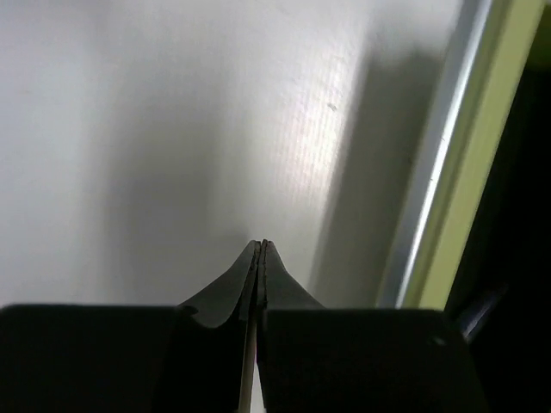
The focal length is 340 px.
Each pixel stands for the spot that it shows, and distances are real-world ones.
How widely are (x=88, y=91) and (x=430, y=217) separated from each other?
0.17 metres

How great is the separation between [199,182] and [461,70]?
0.13 meters

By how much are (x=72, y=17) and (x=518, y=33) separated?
0.610 feet

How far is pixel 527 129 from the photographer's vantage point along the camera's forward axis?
168mm

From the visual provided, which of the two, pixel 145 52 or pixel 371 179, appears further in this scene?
pixel 371 179

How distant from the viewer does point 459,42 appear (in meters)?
0.11

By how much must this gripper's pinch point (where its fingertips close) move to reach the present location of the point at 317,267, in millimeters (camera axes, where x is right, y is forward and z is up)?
(31, 50, -16)

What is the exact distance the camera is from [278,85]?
0.572ft

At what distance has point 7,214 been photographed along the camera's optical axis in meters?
0.18

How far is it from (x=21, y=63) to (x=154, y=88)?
0.06 metres

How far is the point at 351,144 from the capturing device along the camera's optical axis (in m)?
0.18

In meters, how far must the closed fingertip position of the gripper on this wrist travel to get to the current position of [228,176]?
0.05

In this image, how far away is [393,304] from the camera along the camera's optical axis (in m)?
0.13

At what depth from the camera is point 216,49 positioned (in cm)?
16.8

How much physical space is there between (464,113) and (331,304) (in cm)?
13.4

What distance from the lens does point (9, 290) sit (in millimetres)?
189

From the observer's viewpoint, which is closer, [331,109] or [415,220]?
[415,220]

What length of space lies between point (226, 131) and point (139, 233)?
2.93 inches

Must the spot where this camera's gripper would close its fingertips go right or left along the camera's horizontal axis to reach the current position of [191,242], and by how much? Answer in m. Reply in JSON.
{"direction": "left", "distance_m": 0.041}

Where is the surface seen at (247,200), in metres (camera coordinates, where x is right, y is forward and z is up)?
(-0.016, 0.187, 0.006)

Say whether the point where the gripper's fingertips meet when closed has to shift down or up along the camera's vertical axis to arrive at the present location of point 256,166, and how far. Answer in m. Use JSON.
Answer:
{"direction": "up", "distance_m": 0.041}

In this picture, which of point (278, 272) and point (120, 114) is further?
point (120, 114)

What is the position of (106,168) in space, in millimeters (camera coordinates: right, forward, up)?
(-90, 178, 23)

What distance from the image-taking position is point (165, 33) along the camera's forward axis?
0.17 metres

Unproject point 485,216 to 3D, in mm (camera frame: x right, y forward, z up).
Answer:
(111, 177, -2)
